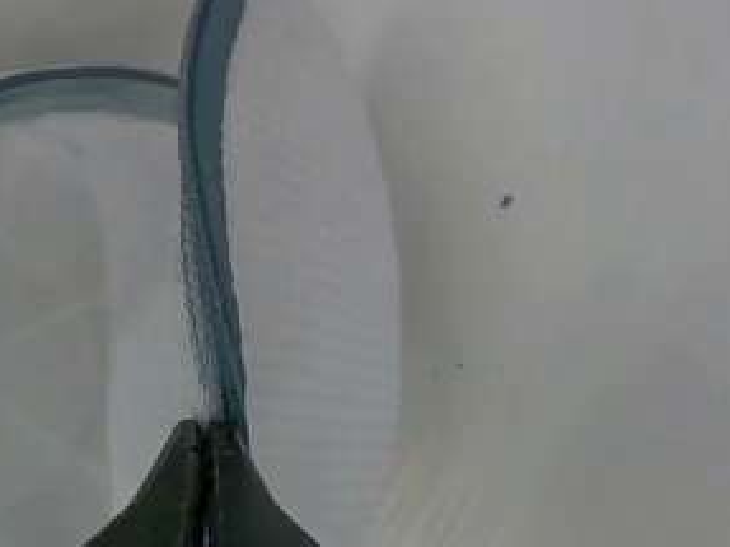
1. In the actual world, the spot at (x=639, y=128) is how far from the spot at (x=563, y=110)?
2.4 centimeters
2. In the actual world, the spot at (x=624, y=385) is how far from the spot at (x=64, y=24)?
20.7 centimeters
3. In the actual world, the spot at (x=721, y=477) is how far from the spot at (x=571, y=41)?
13.9 centimeters
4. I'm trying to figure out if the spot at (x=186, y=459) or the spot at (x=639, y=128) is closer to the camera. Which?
the spot at (x=186, y=459)
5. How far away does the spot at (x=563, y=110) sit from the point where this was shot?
31.9 centimeters
